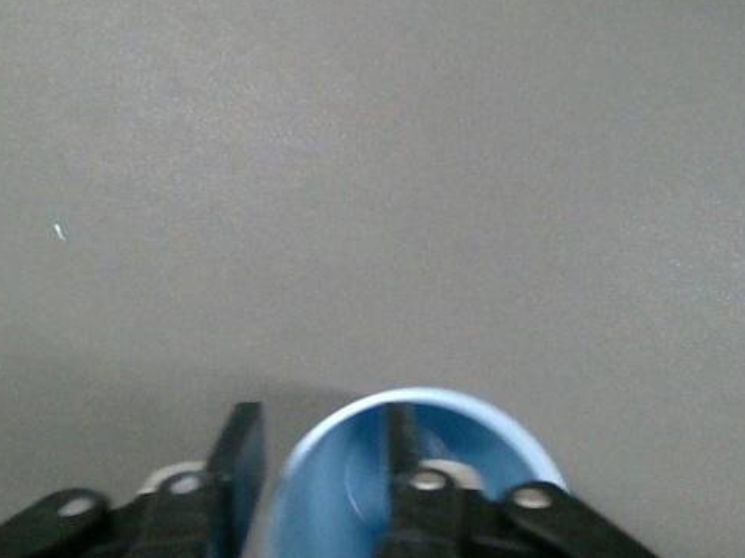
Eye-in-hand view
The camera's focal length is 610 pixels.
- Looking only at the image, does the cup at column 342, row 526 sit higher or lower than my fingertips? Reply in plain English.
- In the image, the cup at column 342, row 526 appears lower than the fingertips.
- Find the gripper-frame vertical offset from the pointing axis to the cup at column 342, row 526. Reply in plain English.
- The cup at column 342, row 526 is 3.5 cm down.
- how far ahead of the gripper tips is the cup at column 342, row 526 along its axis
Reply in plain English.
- Looks like 2.8 cm.
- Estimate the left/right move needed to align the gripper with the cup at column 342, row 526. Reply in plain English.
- Roughly 0.4 cm to the right for the cup at column 342, row 526.
